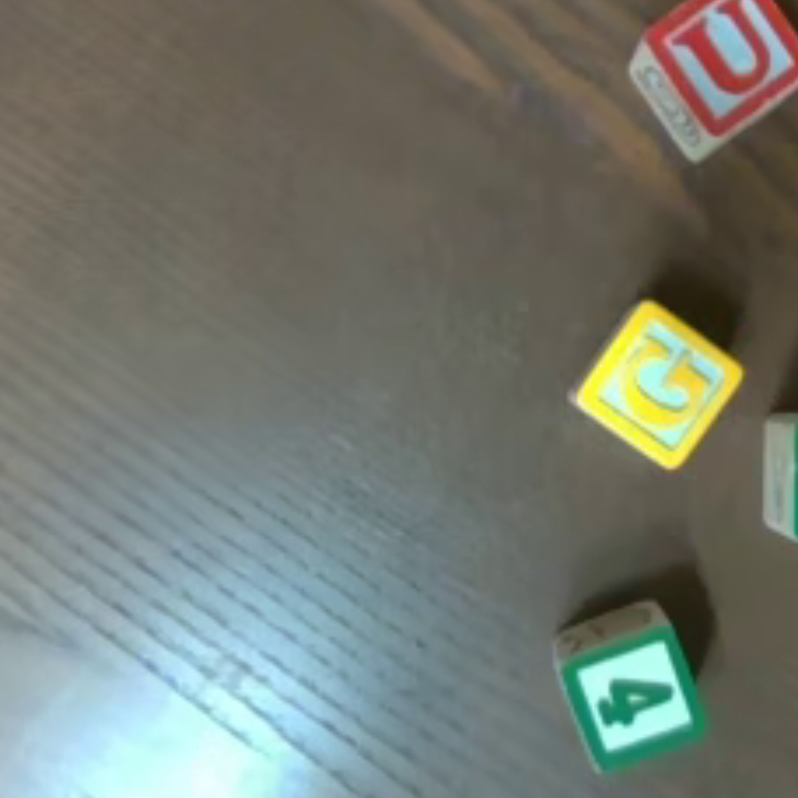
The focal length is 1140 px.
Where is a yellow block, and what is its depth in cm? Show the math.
Location: (656, 390)
Edges: (606, 347), (711, 422)
Span in pixels = sqrt((711 - 606)**2 + (422 - 347)**2) = 129 px
Physical span ~ 3.1 cm
Depth = focal length * physical span / span in pixels = 1140 * 3.1 / 129 = 27.4 cm
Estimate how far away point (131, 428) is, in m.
0.295
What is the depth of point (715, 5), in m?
0.258
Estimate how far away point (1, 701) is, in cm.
30.1
